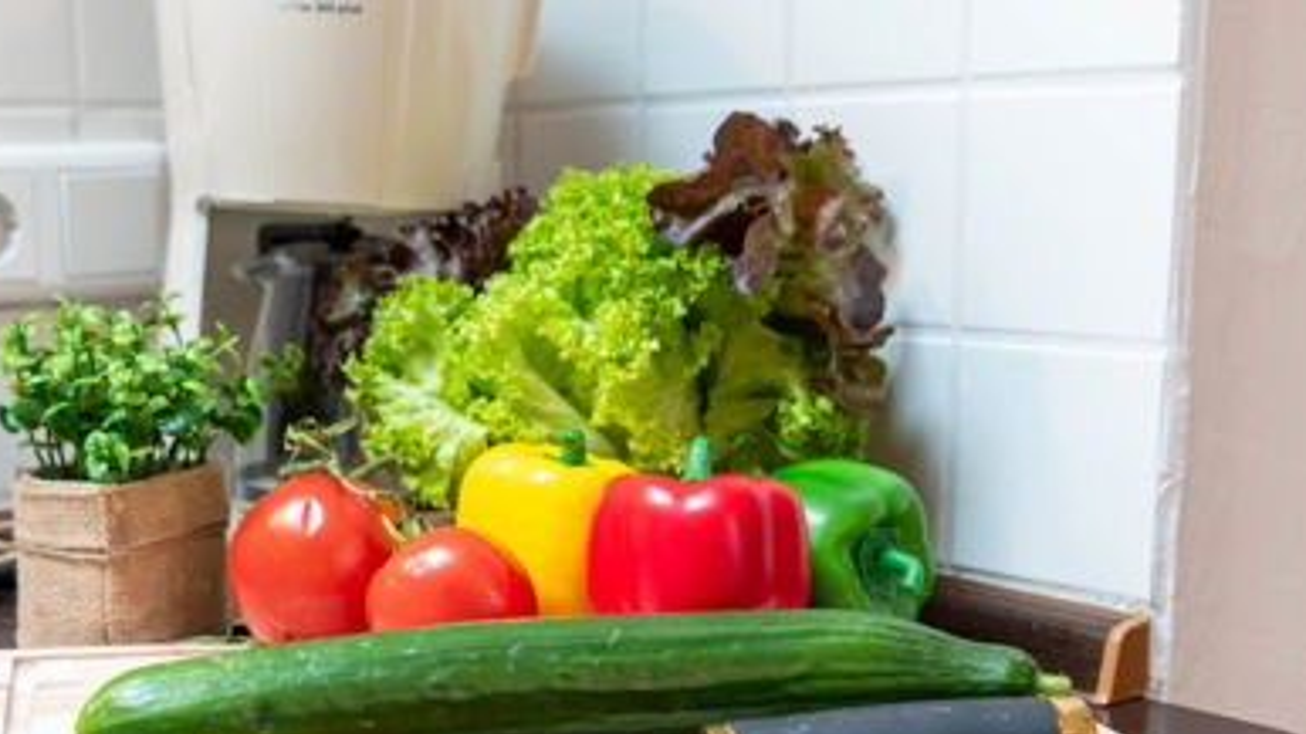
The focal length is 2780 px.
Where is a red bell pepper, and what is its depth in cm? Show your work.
Position in the image: (698, 542)
Endpoints: (590, 546), (806, 539)
Apparent span = √((806 − 590)² + (546 − 539)²) = 216 px
Real span ≈ 8.2 cm
Depth = focal length × real span ÷ apparent span = 2780 × 8.2 ÷ 216 = 105.5 cm
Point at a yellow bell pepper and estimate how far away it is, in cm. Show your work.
Position in the image: (539, 512)
Endpoints: (519, 444), (573, 613)
Apparent span = √((573 − 519)² + (613 − 444)²) = 177 px
Real span ≈ 7.1 cm
Depth = focal length × real span ÷ apparent span = 2780 × 7.1 ÷ 177 = 111.5 cm
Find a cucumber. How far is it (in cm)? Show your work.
Position in the image: (522, 684)
Endpoints: (76, 725), (1030, 657)
Apparent span = √((1030 − 76)² + (725 − 657)²) = 956 px
Real span ≈ 32.6 cm
Depth = focal length × real span ÷ apparent span = 2780 × 32.6 ÷ 956 = 94.8 cm
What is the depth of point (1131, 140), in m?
1.092
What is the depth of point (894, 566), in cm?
111.6
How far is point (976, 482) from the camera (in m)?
1.176
